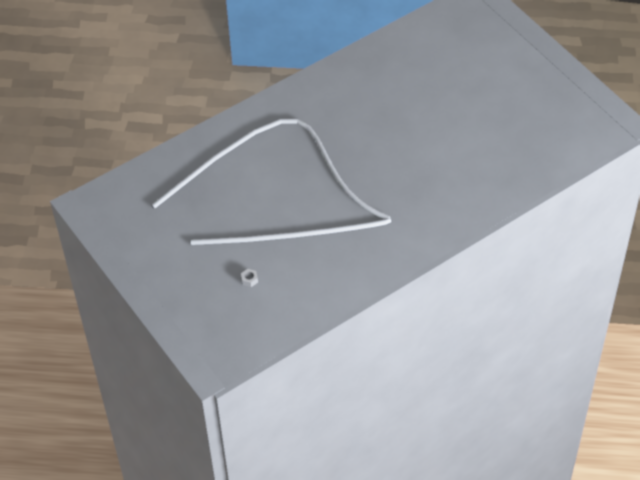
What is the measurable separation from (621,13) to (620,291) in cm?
66.2

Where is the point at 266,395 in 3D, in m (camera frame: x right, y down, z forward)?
(-0.033, 0.097, 0.938)

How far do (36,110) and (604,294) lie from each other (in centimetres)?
184.2

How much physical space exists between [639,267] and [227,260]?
5.638 feet

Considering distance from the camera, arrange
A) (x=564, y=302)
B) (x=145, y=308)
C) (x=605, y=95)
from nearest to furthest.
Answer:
1. (x=145, y=308)
2. (x=605, y=95)
3. (x=564, y=302)

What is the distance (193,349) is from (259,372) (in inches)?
1.74

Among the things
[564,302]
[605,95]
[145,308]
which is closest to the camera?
[145,308]

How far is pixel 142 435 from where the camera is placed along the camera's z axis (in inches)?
44.39

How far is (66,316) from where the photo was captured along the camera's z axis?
1695 millimetres

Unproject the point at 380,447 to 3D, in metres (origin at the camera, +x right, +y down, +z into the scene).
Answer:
(0.044, 0.151, 1.098)

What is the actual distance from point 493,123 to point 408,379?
0.186 meters

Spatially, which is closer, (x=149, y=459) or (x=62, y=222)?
(x=62, y=222)

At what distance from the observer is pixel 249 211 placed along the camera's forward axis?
988 mm

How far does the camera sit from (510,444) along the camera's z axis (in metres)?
1.255

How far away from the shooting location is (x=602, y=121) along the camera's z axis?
102.8 cm

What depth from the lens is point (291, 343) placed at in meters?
0.926

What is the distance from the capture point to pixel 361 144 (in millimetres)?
1021

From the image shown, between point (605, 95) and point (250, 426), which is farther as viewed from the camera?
point (605, 95)

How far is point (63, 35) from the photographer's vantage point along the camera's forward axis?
293.1 cm

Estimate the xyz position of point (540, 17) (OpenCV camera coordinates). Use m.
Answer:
(0.429, -0.433, 2.934)

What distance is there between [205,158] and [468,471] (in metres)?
0.386

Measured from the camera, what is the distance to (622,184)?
3.418ft
